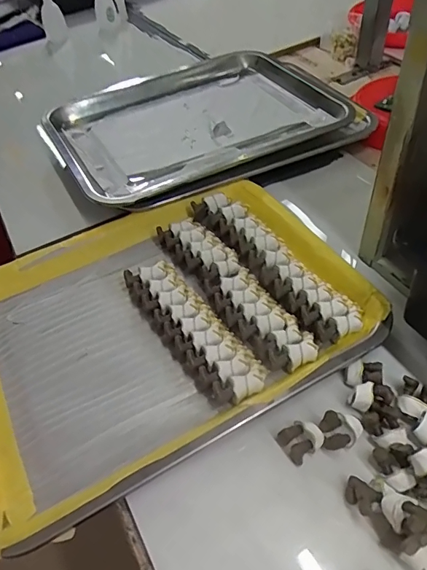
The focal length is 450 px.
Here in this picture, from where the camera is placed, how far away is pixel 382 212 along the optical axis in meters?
0.379

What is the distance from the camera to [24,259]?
0.443m

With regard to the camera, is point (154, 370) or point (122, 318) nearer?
point (154, 370)

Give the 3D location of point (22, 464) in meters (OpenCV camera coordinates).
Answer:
(-0.140, 0.132, 0.327)

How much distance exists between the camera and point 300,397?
13.47 inches

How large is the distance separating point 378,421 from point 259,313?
0.122 meters

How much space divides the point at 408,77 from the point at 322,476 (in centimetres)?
27.5

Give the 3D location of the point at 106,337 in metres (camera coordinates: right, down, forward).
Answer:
(-0.094, 0.046, 0.391)

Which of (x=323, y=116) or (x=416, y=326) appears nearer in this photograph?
(x=416, y=326)

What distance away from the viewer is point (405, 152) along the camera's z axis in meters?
0.333

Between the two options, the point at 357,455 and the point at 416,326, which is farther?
the point at 416,326

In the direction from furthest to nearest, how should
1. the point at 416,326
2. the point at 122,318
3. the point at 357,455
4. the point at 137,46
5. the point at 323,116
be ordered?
the point at 137,46 > the point at 323,116 > the point at 122,318 > the point at 416,326 > the point at 357,455

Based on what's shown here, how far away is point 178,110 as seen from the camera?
0.611 m

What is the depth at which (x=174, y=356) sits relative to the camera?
0.374 metres

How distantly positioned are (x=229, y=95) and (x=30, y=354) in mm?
454

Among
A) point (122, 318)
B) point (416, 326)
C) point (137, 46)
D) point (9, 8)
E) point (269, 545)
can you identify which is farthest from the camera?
point (9, 8)

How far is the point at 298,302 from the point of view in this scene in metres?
0.372

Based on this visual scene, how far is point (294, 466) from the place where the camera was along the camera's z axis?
1.015 feet

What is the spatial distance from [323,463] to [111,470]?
0.488 feet

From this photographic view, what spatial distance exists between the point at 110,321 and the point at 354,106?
0.406m

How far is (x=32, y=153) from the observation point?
624 millimetres

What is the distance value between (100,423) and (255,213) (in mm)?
264

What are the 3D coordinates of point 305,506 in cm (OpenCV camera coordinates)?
(6.1, 14.6, 29.3)
